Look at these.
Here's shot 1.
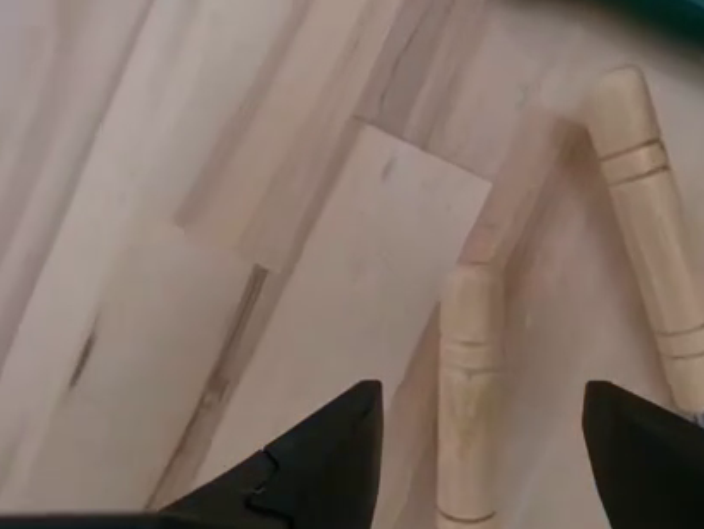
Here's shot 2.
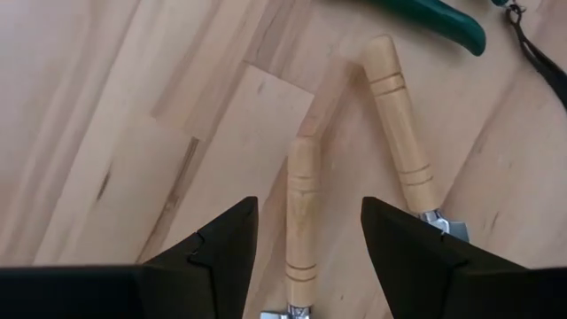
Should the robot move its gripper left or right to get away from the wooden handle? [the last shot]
left
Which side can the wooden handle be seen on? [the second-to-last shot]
right
